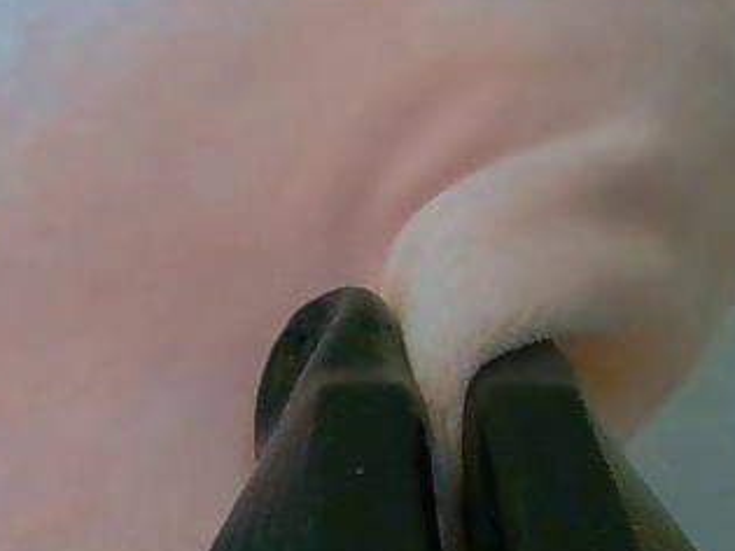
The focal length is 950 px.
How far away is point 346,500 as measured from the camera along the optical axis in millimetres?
64

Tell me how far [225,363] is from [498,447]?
4.6 centimetres

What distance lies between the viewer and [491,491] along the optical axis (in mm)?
68

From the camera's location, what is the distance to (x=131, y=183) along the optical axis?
0.412ft

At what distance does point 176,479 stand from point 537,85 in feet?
0.229

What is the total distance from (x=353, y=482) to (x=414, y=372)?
19 mm

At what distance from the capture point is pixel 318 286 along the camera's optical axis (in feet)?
0.379

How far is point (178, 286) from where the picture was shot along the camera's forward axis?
11.6cm

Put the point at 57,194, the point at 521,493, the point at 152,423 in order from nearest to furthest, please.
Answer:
the point at 521,493 → the point at 152,423 → the point at 57,194

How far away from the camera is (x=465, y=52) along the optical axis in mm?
134

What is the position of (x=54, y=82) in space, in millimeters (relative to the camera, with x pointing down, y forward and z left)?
(-28, 139, 46)

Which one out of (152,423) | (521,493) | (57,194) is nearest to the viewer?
(521,493)

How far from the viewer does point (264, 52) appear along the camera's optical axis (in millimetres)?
140

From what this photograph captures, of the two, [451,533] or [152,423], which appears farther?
[152,423]

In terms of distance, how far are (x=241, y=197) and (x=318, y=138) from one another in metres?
0.014

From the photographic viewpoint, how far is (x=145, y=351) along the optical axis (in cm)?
10.9

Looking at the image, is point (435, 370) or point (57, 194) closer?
point (435, 370)

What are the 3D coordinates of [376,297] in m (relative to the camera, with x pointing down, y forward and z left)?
(0.002, 0.095, -0.001)

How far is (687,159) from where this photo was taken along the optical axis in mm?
130

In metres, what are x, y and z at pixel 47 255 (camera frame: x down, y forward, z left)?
(-0.002, 0.119, 0.040)

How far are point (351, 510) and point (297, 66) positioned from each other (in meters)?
0.088

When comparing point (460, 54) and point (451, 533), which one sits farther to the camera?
point (460, 54)

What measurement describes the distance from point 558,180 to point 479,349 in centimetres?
3.4
